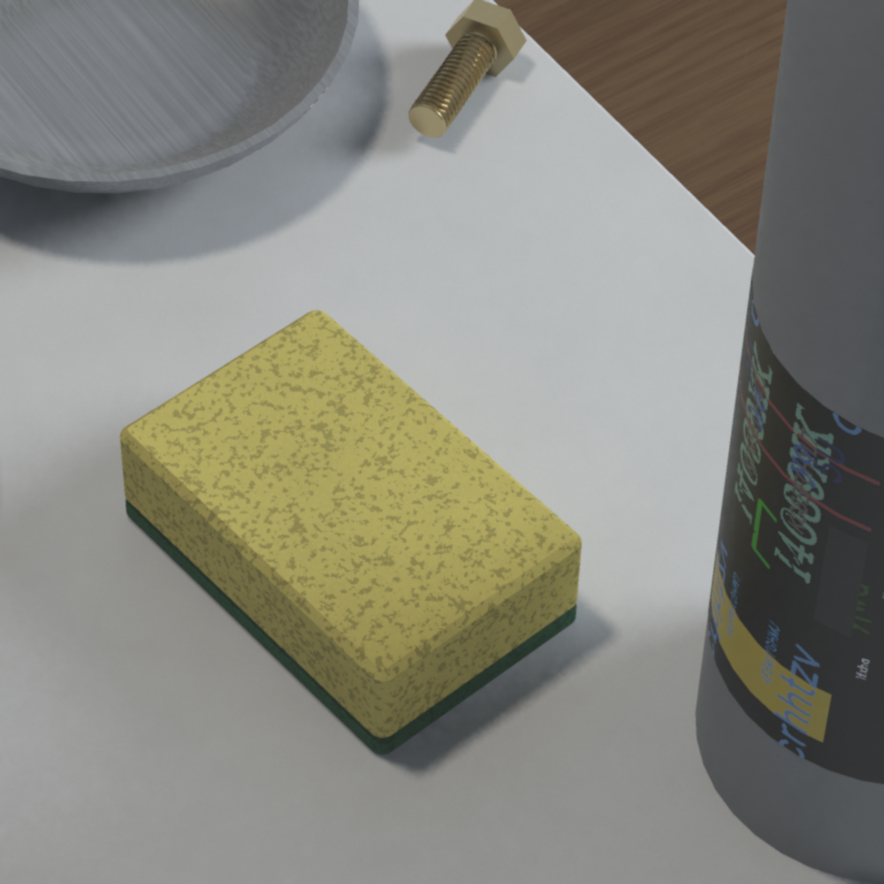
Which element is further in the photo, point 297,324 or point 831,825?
point 297,324

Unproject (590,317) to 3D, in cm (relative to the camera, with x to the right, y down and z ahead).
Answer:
(4.0, -3.3, 90.7)

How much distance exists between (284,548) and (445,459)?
0.048 metres

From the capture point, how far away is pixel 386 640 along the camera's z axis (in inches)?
31.35

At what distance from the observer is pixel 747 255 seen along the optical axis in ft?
3.026

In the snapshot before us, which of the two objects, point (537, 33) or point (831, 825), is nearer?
point (831, 825)

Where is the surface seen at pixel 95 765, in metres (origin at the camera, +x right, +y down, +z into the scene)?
(-0.082, 0.077, 0.812)

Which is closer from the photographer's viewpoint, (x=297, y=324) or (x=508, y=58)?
(x=297, y=324)

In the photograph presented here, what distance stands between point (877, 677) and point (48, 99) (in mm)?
330

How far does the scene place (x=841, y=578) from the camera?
716 millimetres

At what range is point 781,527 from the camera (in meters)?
0.721

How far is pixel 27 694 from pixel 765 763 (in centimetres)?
18.0

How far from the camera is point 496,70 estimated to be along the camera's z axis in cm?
96.3

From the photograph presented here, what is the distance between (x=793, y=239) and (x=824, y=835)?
17.8 cm

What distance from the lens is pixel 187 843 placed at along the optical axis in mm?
798

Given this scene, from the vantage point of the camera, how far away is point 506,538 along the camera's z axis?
0.816 meters

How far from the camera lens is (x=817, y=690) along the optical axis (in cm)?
74.8

